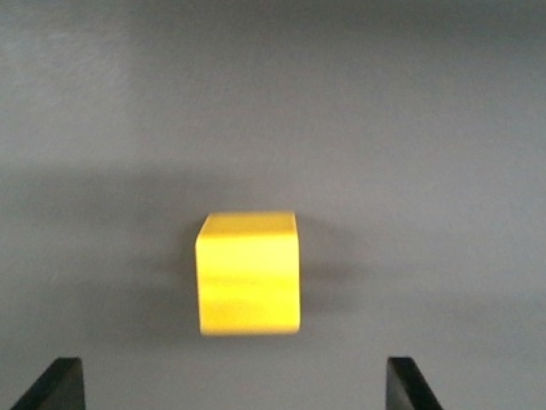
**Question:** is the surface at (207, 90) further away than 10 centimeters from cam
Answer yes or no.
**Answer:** yes

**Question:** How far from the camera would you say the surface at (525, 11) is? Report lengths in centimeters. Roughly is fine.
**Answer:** roughly 28 centimeters

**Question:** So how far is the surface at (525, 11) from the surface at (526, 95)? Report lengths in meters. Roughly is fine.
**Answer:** roughly 0.04 meters

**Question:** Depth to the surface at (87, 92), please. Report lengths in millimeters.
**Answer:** roughly 280 millimeters

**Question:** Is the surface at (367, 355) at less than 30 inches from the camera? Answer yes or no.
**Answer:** yes

